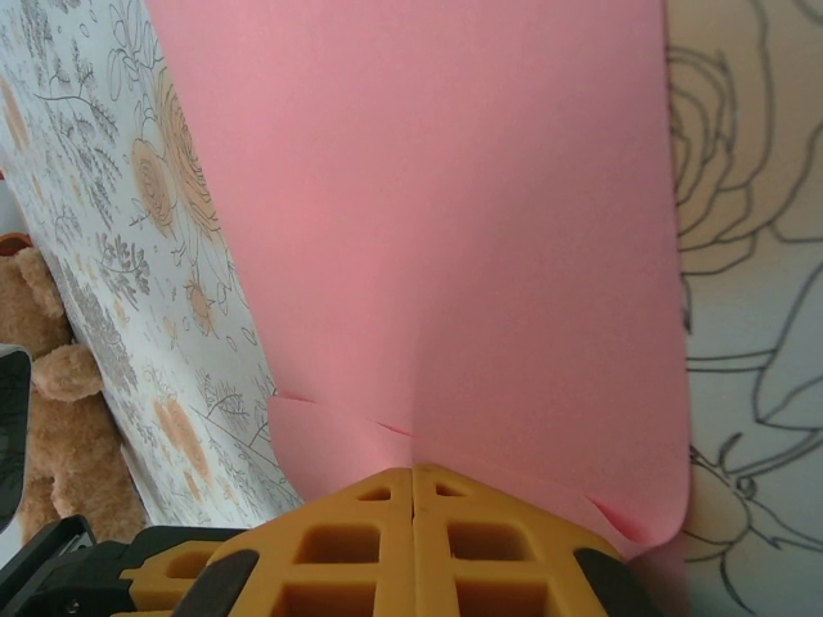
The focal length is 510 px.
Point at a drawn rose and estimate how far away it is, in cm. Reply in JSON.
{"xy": [147, 166], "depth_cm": 14.9}
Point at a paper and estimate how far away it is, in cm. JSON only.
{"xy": [441, 176], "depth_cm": 6.4}
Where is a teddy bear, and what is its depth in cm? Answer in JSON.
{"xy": [79, 474], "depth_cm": 44.8}
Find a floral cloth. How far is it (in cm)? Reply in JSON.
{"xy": [104, 172], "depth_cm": 18.8}
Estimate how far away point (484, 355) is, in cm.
6.9
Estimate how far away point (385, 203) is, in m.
0.073
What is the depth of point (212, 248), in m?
0.132
